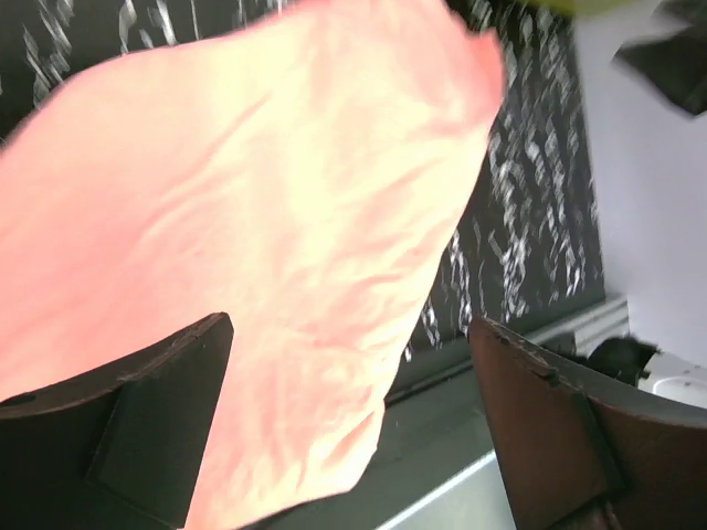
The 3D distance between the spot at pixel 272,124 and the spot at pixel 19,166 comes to 193 millimetres.
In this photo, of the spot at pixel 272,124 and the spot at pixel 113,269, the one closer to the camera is the spot at pixel 113,269.
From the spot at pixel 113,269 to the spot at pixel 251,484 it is 202 millimetres.
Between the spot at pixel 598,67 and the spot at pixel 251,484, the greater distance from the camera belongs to the spot at pixel 598,67.
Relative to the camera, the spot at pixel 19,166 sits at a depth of 290 millimetres.
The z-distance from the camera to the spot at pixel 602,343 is 543 millimetres.
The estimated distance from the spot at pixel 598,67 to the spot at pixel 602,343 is 520 millimetres.
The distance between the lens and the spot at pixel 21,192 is 290 millimetres.
